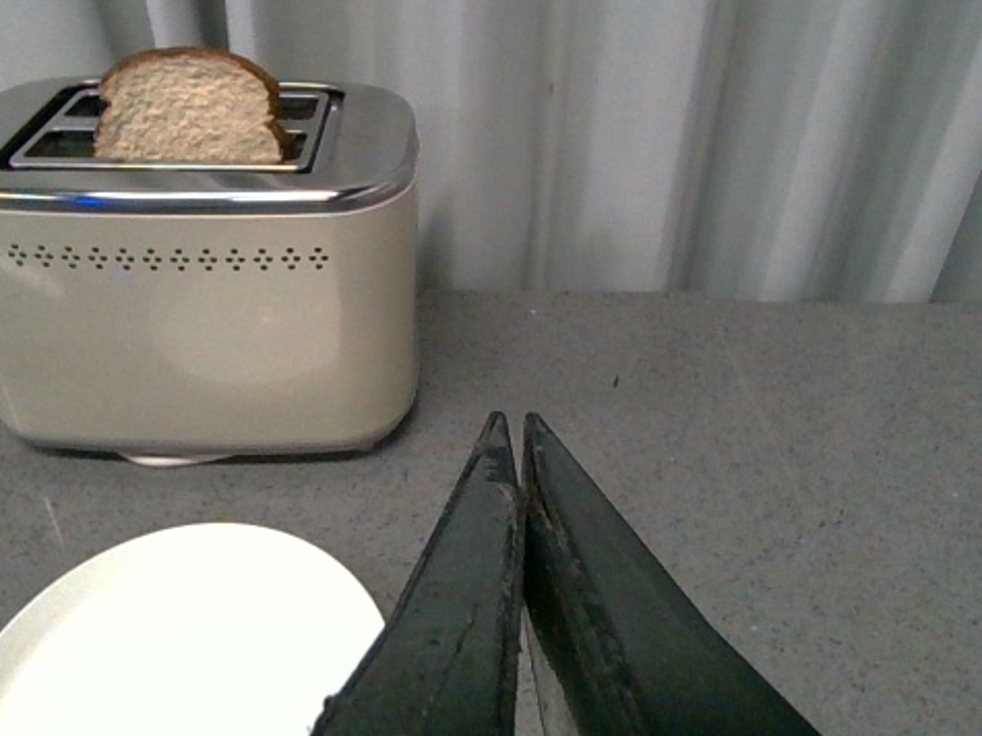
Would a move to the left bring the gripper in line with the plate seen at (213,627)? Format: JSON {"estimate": true}
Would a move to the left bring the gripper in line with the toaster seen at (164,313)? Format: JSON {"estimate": true}
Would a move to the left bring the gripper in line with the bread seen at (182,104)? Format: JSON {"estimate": true}
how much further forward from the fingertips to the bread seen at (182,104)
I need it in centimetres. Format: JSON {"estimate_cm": 32.6}
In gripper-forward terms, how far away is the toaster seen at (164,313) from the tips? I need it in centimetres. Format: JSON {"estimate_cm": 26.8}
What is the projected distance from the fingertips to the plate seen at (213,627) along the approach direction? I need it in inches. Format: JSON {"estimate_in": 6.7}
